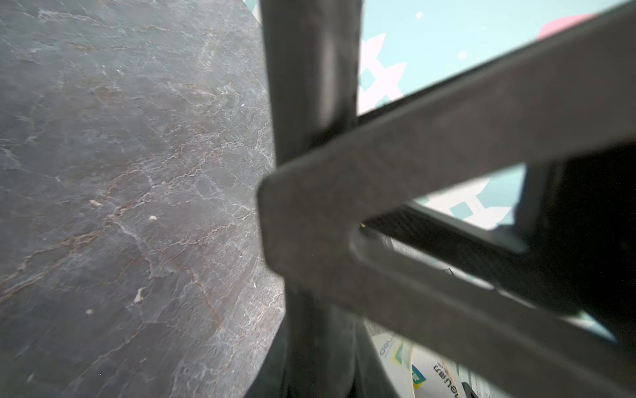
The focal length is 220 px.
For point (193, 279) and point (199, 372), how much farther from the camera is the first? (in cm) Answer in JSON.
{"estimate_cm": 2.1}

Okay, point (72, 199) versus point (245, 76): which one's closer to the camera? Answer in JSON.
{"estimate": "point (72, 199)"}

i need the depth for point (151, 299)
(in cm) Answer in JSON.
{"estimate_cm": 13.1}

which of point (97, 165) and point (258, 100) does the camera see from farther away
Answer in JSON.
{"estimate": "point (258, 100)"}

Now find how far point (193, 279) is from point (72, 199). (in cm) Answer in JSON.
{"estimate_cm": 8.1}

